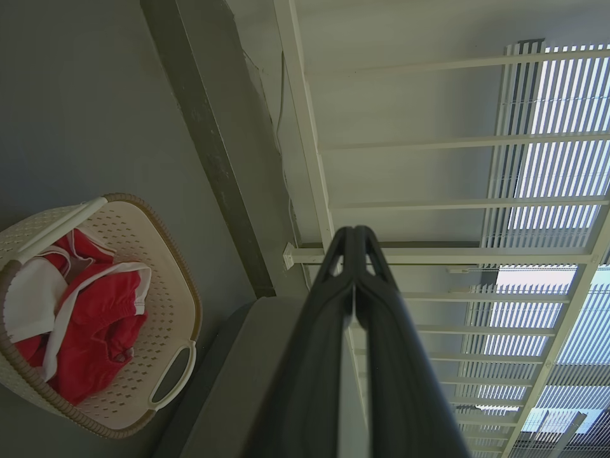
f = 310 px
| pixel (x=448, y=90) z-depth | 89.2 centimeters |
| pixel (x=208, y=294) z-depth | 81.9 centimeters |
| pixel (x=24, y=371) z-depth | 30.7 centimeters |
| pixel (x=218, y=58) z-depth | 73.7 centimeters |
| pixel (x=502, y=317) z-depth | 110.5 centimeters |
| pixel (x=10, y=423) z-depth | 41.3 centimeters |
